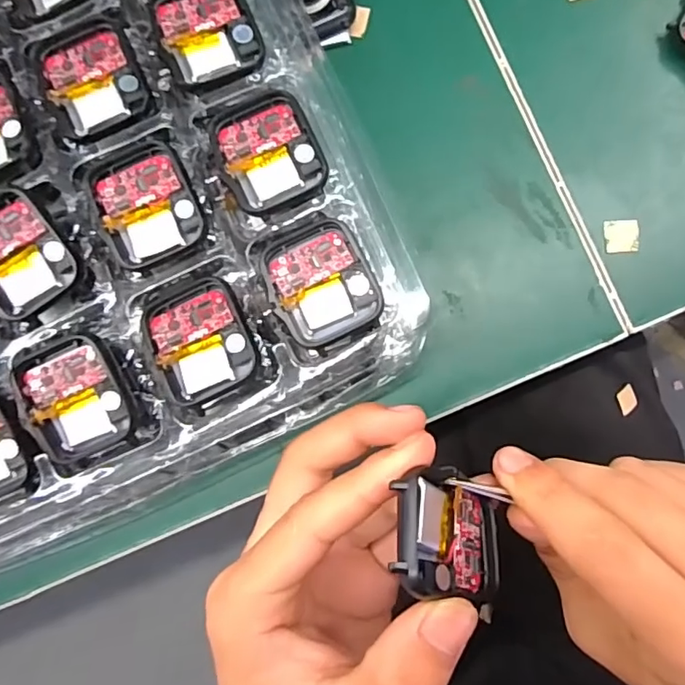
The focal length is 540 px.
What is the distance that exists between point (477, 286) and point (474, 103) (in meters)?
0.09

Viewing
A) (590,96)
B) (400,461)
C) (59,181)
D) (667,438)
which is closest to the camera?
(400,461)

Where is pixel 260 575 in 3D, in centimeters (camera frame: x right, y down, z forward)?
(-2.4, 7.3, 17.5)

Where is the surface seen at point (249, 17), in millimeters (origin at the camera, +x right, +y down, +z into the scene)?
(-35, -129, 217)

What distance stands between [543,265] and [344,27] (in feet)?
0.48

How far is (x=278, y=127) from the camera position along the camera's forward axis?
21.4cm

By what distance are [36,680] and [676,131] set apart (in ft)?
4.32

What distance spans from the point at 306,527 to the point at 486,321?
0.434ft

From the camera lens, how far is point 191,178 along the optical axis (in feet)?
0.70

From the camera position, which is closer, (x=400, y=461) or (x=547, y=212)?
(x=400, y=461)

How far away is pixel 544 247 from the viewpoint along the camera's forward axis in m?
0.24

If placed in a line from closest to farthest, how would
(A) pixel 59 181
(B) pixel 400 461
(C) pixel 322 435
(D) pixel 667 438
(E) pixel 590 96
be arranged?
(B) pixel 400 461, (C) pixel 322 435, (A) pixel 59 181, (E) pixel 590 96, (D) pixel 667 438

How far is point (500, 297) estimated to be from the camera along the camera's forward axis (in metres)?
0.25

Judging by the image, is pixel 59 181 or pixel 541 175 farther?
pixel 541 175

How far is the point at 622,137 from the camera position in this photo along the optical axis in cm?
24.3

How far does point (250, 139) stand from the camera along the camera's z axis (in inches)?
8.48

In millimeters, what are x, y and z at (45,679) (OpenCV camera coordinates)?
(-533, 619, 1089)

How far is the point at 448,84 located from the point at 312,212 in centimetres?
11.1

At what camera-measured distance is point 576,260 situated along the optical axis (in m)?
0.24

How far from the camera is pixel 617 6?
0.24 m

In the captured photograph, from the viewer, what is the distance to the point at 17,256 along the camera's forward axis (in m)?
0.22

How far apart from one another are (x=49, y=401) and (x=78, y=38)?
142 millimetres
